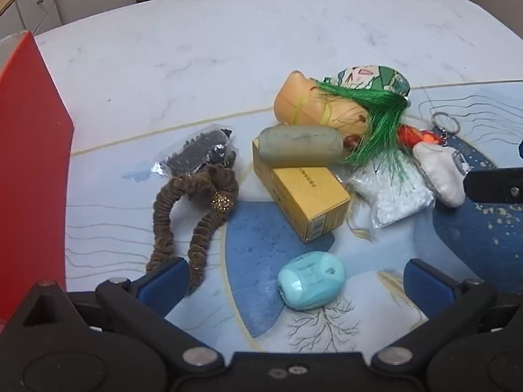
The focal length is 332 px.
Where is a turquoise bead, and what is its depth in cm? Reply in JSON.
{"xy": [311, 280], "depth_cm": 17.0}
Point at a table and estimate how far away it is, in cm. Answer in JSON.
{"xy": [226, 33], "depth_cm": 35.1}
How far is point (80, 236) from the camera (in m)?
0.19
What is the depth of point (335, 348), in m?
0.17
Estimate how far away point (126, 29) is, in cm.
35.9
